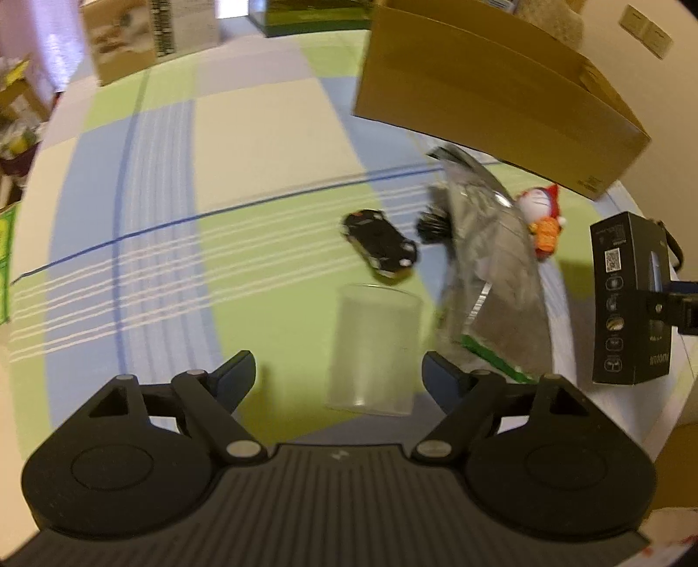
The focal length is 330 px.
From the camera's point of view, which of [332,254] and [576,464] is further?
[332,254]

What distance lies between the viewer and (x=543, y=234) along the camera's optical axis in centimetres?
24.0

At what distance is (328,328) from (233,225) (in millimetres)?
107

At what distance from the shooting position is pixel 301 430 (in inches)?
7.27

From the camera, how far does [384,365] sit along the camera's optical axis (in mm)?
210

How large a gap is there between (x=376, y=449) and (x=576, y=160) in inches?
15.30

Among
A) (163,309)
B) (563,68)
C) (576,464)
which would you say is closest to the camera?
(576,464)

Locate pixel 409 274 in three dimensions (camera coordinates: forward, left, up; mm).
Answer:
(243, -52, 4)

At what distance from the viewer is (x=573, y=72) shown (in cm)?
33.7

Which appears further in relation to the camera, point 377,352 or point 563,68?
point 563,68

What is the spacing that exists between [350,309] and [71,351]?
0.215 m

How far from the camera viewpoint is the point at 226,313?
0.211m

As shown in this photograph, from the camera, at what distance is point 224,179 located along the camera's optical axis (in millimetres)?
257

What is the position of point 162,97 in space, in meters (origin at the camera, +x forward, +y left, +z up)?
(0.297, 0.209, 0.213)

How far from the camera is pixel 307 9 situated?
36.3 cm

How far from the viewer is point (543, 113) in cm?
24.9

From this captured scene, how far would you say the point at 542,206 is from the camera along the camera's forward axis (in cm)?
24.5

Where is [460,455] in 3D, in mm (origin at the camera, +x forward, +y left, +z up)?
(59, -26, -38)

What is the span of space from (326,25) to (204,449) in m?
0.562

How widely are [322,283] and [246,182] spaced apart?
0.361 feet

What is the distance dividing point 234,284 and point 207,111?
0.678 feet

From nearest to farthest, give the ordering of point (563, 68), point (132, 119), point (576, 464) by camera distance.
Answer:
point (576, 464) → point (132, 119) → point (563, 68)
